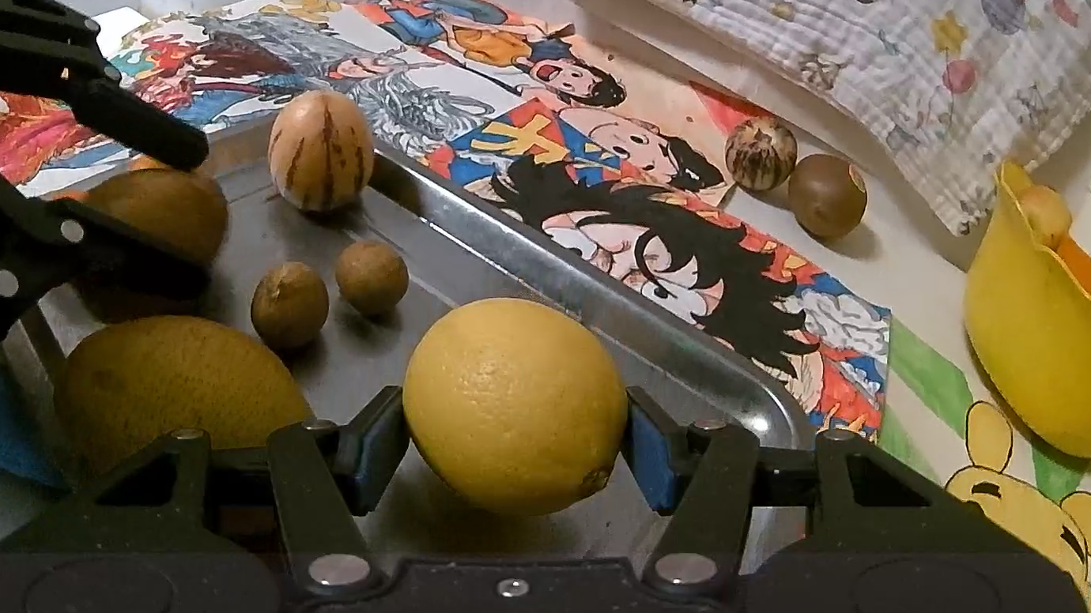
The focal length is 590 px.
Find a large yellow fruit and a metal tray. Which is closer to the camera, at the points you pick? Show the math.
Large yellow fruit: at (513, 398), depth ≈ 11.7 cm
Metal tray: at (465, 252), depth ≈ 25.9 cm
Comparison: 11.7 < 25.9
Closer: large yellow fruit
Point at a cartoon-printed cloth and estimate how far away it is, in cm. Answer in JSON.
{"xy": [587, 145], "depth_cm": 36.4}
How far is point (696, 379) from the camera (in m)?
0.222
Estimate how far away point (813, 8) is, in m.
0.359
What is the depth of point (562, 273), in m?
0.248
